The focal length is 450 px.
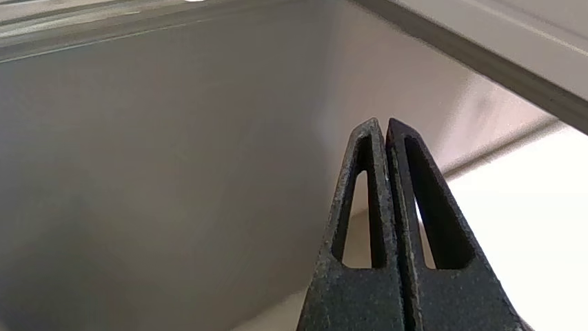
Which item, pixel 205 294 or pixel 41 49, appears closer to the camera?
pixel 41 49

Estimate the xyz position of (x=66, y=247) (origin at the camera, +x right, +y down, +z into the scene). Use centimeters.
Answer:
(-32.0, 11.6, 68.6)

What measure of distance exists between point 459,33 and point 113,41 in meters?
0.398

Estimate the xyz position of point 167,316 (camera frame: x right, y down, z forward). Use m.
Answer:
(-0.231, 0.279, 0.877)

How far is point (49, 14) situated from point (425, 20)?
40.4cm

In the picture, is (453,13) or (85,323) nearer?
(453,13)

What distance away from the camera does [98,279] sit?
2.449 feet

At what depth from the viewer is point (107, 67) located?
0.566 metres

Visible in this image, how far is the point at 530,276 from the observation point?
1.096 metres

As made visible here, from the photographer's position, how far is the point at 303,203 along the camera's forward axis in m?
0.891

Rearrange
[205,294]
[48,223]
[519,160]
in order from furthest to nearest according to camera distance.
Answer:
[519,160] > [205,294] > [48,223]

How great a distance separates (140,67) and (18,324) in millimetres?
438

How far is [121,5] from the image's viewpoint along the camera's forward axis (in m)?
0.535

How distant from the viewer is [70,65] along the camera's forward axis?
1.794ft

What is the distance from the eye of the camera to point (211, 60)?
24.52 inches

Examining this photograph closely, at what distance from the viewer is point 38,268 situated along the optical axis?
0.683 metres

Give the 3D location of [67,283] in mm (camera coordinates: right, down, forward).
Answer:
(-335, 175, 721)

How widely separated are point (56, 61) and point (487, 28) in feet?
1.537

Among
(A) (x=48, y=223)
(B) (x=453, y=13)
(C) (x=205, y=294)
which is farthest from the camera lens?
(C) (x=205, y=294)

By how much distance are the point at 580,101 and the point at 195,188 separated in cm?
56.3

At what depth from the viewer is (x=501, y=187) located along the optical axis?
1.316m

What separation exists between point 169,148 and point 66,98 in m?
0.150

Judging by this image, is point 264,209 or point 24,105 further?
point 264,209
